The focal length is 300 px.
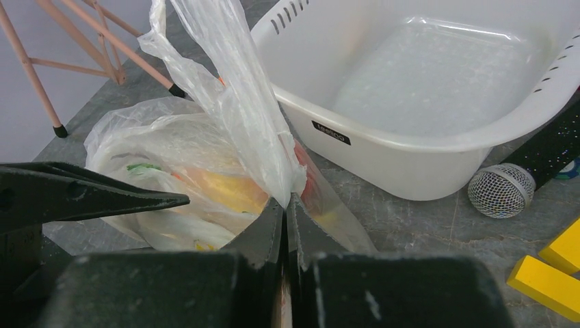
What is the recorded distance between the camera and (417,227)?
313 mm

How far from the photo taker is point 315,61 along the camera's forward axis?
40.3 cm

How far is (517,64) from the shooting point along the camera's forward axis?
0.380m

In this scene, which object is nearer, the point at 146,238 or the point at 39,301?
the point at 39,301

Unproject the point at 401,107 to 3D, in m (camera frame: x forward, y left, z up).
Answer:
(0.398, -0.153, 0.078)

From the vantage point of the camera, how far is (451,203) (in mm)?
316

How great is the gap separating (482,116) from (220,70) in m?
0.347

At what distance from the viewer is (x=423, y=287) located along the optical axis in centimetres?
3.2

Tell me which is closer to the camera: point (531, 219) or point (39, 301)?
point (39, 301)

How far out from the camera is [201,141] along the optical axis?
0.213 m

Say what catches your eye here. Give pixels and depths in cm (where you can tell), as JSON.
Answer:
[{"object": "empty white perforated basin", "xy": [383, 147]}, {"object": "bag", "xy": [239, 102], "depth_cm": 13.1}, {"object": "microphone", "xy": [503, 191], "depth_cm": 26.4}]

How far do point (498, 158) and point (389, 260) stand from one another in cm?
36.8

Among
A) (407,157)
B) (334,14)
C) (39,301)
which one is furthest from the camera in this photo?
(334,14)

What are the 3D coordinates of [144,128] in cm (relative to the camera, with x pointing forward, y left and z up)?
(22.4, 11.0, 2.8)

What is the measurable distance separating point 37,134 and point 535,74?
2.978ft

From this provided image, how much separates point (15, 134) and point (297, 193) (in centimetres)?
76.6

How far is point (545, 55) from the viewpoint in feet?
1.166

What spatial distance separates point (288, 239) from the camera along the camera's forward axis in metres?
0.091
